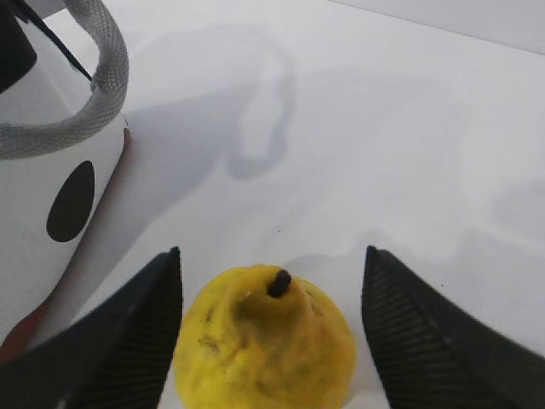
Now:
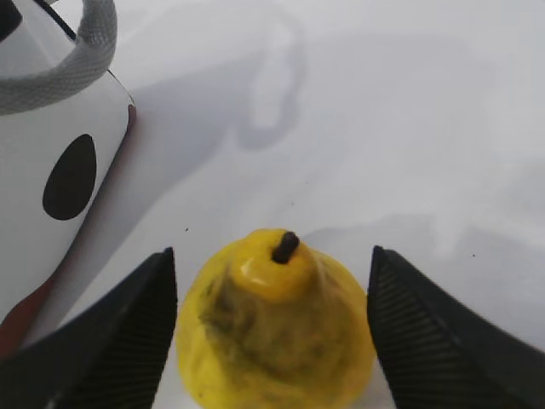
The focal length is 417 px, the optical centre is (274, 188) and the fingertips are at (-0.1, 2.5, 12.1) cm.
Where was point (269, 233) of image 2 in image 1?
[265, 270]
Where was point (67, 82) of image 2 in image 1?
[84, 128]
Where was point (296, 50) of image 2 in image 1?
[287, 82]
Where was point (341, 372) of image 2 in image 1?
[322, 390]
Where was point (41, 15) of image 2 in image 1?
[54, 52]
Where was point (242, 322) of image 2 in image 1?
[239, 345]
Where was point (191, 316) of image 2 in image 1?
[190, 339]
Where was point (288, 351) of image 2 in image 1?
[278, 371]
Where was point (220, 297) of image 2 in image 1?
[219, 324]
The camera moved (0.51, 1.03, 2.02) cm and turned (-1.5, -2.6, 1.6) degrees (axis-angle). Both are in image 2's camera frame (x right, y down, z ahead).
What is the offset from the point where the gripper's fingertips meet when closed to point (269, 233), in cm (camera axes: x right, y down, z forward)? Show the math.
Same point in image 1: (265, 270)
Lens distortion: small
Corrected for the turn = (265, 270) rotated by (1.5, 2.6, -1.6) degrees = (286, 259)
Parallax in y = 259 - 233 = 26 px
Pixels from centre = 259 - 188 = 71 px
Depth = (focal length * move down - pixels from centre * move ahead) / parallax = (417 * 1.03 - 71 * 2.02) / 26 = (429.51 - 143.42) / 26 = 286.09 / 26 = 11.0 cm
Right of the camera = (x - centre x) * depth / focal length = (269 - 274) * 11.0 / 417 = -0.1 cm
Down from the camera = (y - centre y) * depth / focal length = (233 - 188) * 11.0 / 417 = 1.2 cm
Offset = (right, down, depth) - fingertips = (-0.1, 1.2, 11.0) - (-0.1, 2.5, 12.1) = (0.0, -1.3, -1.1) cm
Would the fingertips close on that exact spot? maybe
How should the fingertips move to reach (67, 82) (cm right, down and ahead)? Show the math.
Same point in image 1: (84, 128)
Lens distortion: small
Corrected for the turn = (84, 128) rotated by (1.5, 2.6, -1.6) degrees = (104, 123)
Parallax in y = 123 - 82 = 41 px
Pixels from centre = 123 - 188 = -65 px
Depth = (focal length * move down - pixels from centre * move ahead) / parallax = (417 * 1.03 - (-65) * 2.02) / 41 = (429.51 - (-131.3)) / 41 = 560.81 / 41 = 13.7 cm
Right of the camera = (x - centre x) * depth / focal length = (67 - 274) * 13.7 / 417 = -6.8 cm
Down from the camera = (y - centre y) * depth / focal length = (82 - 188) * 13.7 / 417 = -3.5 cm
Offset = (right, down, depth) - fingertips = (-6.8, -3.5, 13.7) - (-0.1, 2.5, 12.1) = (-6.7, -6.0, 1.6) cm
Would the fingertips close on that exact spot? no
